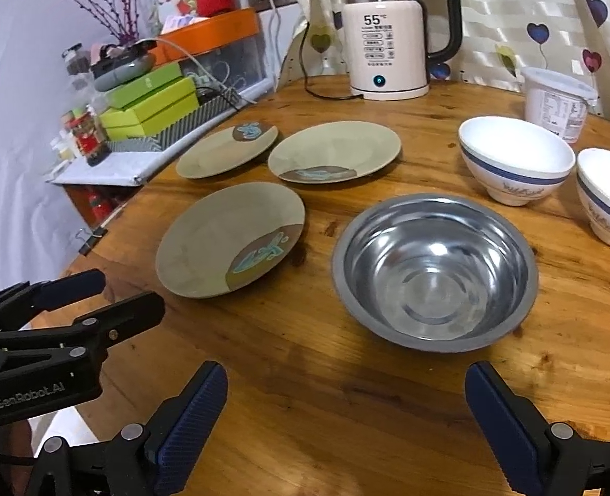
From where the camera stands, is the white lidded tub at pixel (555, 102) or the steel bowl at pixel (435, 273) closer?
the steel bowl
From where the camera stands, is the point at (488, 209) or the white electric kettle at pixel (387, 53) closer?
the point at (488, 209)
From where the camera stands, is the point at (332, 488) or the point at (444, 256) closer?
the point at (332, 488)
